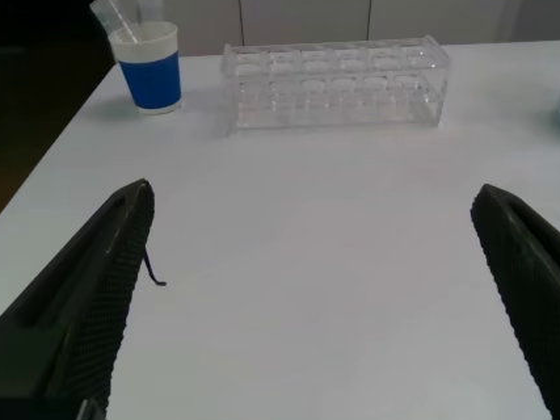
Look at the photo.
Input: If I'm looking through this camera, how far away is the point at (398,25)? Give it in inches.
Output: 50.3
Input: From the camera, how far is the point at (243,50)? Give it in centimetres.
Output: 48.9
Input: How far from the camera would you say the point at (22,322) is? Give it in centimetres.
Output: 7.1
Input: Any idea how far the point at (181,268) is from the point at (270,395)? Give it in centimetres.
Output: 12.3
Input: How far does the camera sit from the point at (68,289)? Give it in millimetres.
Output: 78
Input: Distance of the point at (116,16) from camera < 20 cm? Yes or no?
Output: no
